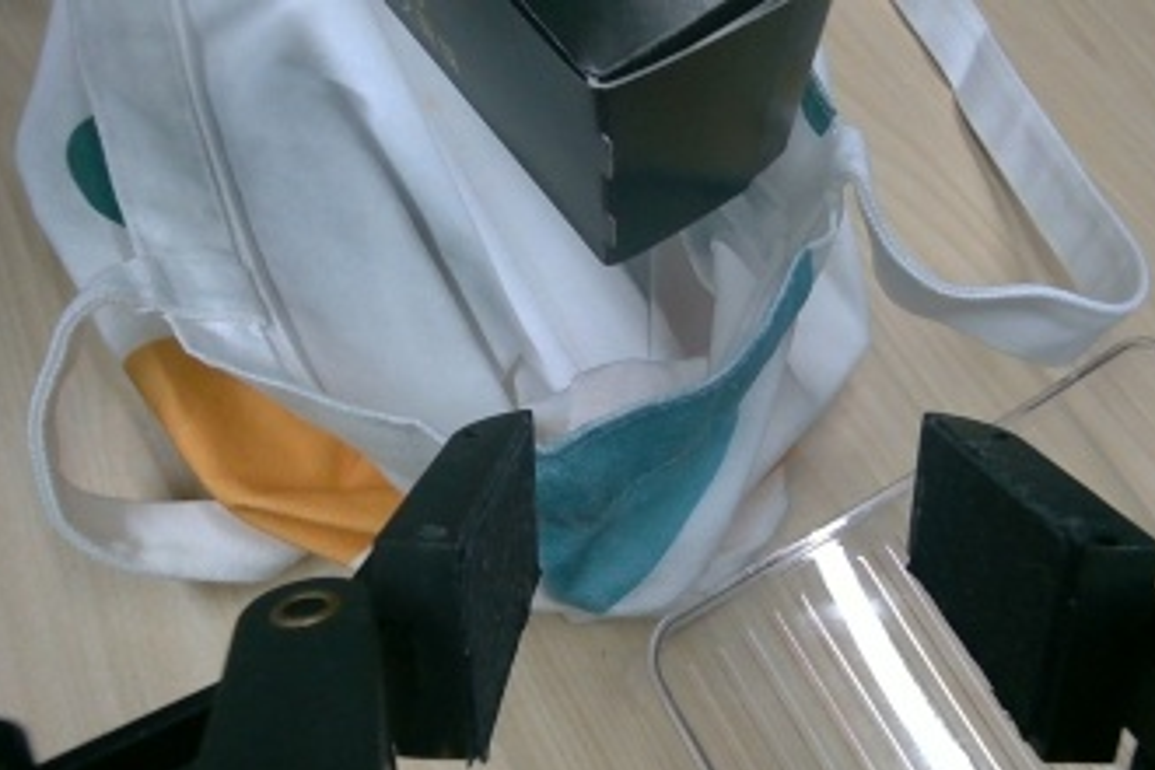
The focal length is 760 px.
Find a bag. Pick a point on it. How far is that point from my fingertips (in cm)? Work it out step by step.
Where the fingertips would meet: pixel (720, 463), depth ≈ 11.2 cm
Bag: pixel (348, 295), depth ≈ 22.5 cm
Forward = object depth − fingertip depth = 22.5 − 11.2 = 11.3 cm
Right of the fingertips ≈ -10.1 cm
Down from the fingertips ≈ -4.3 cm
Total distance = √(forward² + right² + down²) = √(11.3² + (-10.1)² + (-4.3)²) = 15.8 cm
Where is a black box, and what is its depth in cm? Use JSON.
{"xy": [631, 96], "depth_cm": 10.9}
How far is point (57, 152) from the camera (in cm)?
23.3
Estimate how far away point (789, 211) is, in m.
0.213
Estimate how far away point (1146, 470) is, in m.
0.269
